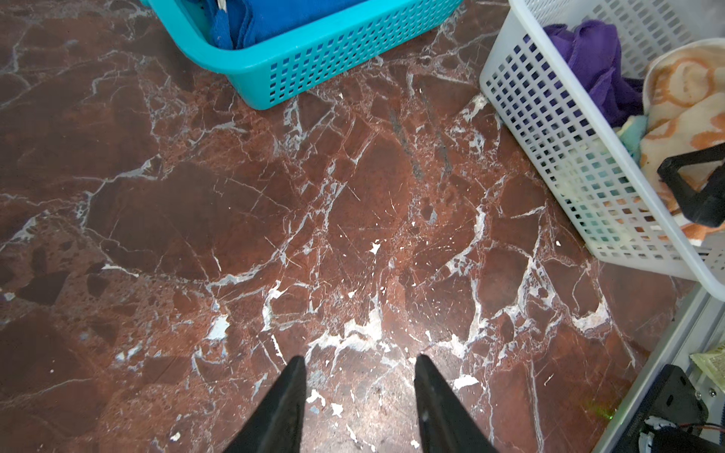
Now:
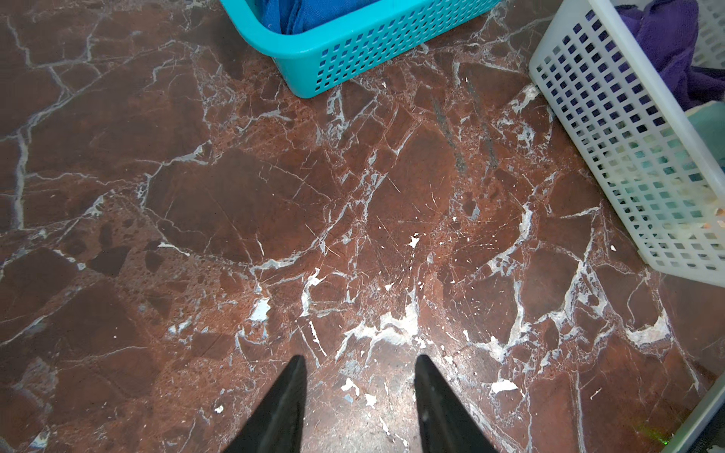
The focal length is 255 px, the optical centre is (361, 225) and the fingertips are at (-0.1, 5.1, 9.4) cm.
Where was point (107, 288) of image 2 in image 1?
[41, 319]
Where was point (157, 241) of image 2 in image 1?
[101, 263]
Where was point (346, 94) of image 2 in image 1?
[303, 105]
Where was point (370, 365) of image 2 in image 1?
[336, 374]
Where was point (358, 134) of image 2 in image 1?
[316, 145]
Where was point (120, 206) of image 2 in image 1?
[56, 228]
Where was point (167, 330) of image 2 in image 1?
[115, 358]
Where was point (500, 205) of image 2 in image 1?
[455, 208]
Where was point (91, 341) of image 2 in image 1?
[24, 378]
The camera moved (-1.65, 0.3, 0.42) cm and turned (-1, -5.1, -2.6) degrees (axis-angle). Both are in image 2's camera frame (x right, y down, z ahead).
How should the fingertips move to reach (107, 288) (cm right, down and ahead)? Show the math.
Match in image 1: (41, 319)
Lens distortion: small
With the camera's turn undone = (41, 319) rotated by (1, 5.1, 2.6) degrees = (92, 293)
Parallax in x = 92 − 107 = -15 px
Pixels from centre = 92 − 361 = -269 px
Depth = (focal length × move right − pixels from centre × move ahead) ÷ parallax = (255 × (-1.65) − (-269) × 0.42) ÷ (-15) = (-420.75 − (-112.98)) ÷ (-15) = -307.77 ÷ (-15) = 20.5 cm
Right of the camera ≈ -20.5 cm
Down from the camera ≈ 4.8 cm
From the fingertips = (right, down, depth) − fingertips = (-20.5, 4.8, 20.5) − (-0.1, 5.1, 9.4) = (-20.4, -0.3, 11.1) cm
Is that point where the fingertips would close? no
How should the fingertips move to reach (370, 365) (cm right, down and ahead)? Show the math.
Match in image 1: (336, 374)
Lens distortion: small
With the camera's turn undone = (336, 374) rotated by (1, 5.1, 2.6) degrees = (352, 366)
Parallax in x = 352 − 370 = -18 px
Pixels from centre = 352 − 361 = -9 px
Depth = (focal length × move right − pixels from centre × move ahead) ÷ parallax = (255 × (-1.65) − (-9) × 0.42) ÷ (-18) = (-420.75 − (-3.78)) ÷ (-18) = -416.97 ÷ (-18) = 23.2 cm
Right of the camera ≈ 0.9 cm
Down from the camera ≈ 12.0 cm
From the fingertips = (right, down, depth) − fingertips = (0.9, 12.0, 23.2) − (-0.1, 5.1, 9.4) = (1.0, 6.9, 13.8) cm
Is that point where the fingertips would close? no
